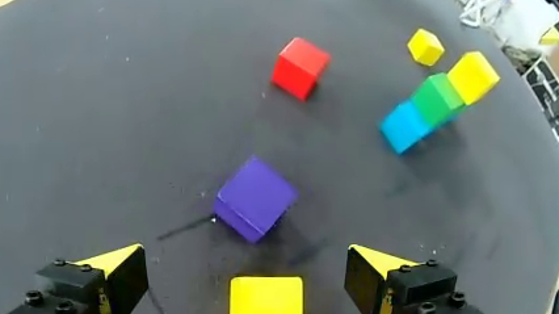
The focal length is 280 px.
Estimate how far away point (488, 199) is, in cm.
20.4
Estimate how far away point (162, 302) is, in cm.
12.4
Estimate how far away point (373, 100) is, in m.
0.223
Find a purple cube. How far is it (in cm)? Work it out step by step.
Location: (255, 196)
Opposite edges: (230, 179), (277, 221)
Span in pixels = sqrt((277 - 230)^2 + (221 - 179)^2) = 63 px
Actual span ≈ 3.0 cm
Depth = focal length * actual span / span in pixels = 280 * 3.0 / 63 = 13.3 cm
